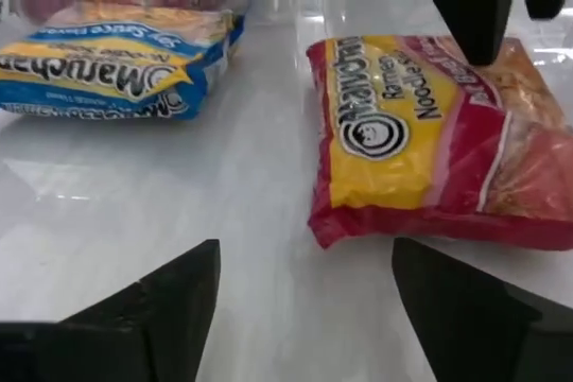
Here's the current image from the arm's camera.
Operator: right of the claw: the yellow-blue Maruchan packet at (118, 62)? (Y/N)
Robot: N
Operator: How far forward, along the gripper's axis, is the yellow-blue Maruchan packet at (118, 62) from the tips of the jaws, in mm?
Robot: 86mm
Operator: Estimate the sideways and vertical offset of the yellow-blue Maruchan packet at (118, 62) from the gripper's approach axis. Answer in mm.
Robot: 87mm left, 57mm up
